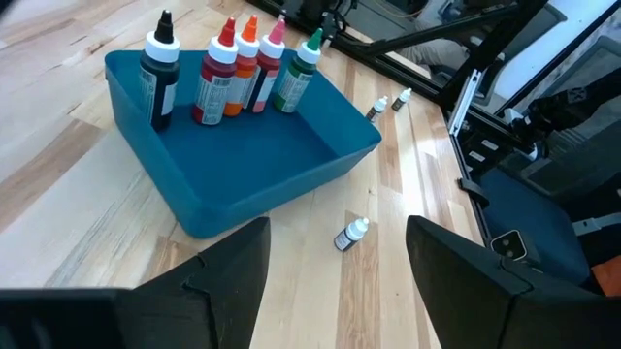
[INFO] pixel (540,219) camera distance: 53.8 inches.
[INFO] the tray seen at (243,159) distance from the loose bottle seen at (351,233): 5.8 inches.
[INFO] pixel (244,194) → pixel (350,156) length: 4.8 inches.
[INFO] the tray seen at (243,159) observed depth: 14.2 inches.
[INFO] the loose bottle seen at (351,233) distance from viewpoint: 12.7 inches.
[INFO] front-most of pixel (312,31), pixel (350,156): Pixel (350,156).
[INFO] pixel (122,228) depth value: 10.0 inches.
